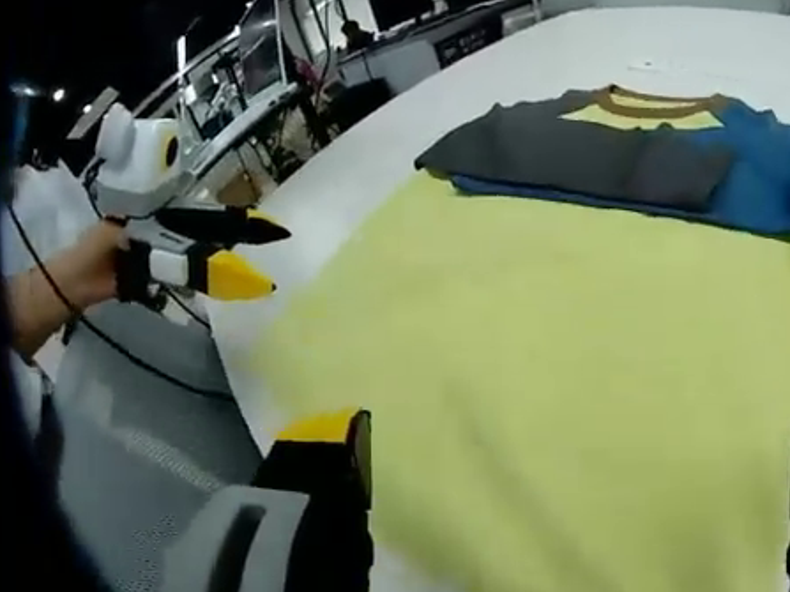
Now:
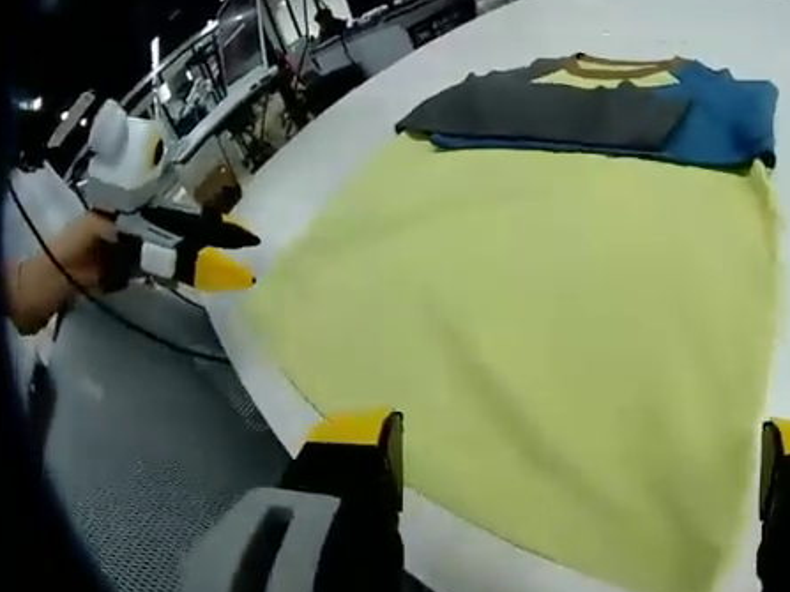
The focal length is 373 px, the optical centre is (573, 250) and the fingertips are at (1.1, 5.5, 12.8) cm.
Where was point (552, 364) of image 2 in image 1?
[581, 461]
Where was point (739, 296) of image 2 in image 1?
[787, 390]
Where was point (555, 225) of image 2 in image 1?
[588, 298]
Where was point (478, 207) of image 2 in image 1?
[502, 269]
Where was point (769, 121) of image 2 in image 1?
out of view
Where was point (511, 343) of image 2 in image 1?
[538, 434]
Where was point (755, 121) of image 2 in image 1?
out of view
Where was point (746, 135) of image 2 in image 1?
out of view
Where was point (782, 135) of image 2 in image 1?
out of view
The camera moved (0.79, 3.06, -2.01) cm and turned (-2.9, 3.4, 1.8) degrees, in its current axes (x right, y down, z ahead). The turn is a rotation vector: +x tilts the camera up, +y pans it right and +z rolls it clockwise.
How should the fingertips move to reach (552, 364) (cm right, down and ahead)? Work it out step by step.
Same point in image 1: (581, 461)
Lens distortion: too large to triangulate
Estimated depth ≈ 16.1 cm
Right of the camera ≈ -1.0 cm
Down from the camera ≈ 5.1 cm
Offset = (right, down, depth) − fingertips = (-1.0, 5.1, 16.1) − (1.1, 5.5, 12.8) = (-2.1, -0.4, 3.3) cm
Between the fingers? no
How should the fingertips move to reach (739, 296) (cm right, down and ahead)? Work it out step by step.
Same point in image 1: (787, 390)
Lens distortion: too large to triangulate
Estimated depth ≈ 16.8 cm
Right of the camera ≈ 8.1 cm
Down from the camera ≈ 2.2 cm
Offset = (right, down, depth) − fingertips = (8.1, 2.2, 16.8) − (1.1, 5.5, 12.8) = (7.0, -3.3, 4.0) cm
Between the fingers? no
